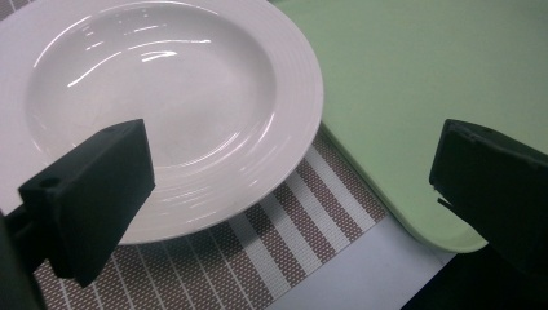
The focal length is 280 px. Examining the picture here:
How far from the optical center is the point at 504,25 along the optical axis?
303 mm

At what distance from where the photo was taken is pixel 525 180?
62mm

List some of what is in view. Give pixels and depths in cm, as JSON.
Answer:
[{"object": "brown-and-white striped placemat", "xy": [284, 246], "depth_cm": 16.8}, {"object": "white deep plate", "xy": [168, 103], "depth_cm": 20.0}, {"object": "bare green tray", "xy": [420, 97], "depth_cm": 23.8}]

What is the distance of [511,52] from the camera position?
28.2 centimetres

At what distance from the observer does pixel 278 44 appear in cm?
20.9

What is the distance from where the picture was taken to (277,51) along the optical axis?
207 mm

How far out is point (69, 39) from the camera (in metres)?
0.194

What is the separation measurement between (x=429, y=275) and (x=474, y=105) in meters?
0.158

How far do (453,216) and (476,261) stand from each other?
3.0cm

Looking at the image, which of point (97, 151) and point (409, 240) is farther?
point (409, 240)

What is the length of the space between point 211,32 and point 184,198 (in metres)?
0.145

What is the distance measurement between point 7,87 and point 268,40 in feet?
0.553

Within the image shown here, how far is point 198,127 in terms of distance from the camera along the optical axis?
0.193 m

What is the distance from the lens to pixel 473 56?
0.890 feet

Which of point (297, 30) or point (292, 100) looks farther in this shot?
point (297, 30)

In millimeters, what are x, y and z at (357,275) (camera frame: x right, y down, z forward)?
(49, 71, 165)

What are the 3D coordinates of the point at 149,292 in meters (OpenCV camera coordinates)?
(-0.066, 0.073, 0.147)

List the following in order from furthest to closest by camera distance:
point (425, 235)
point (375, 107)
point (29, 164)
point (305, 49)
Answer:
point (375, 107), point (305, 49), point (425, 235), point (29, 164)
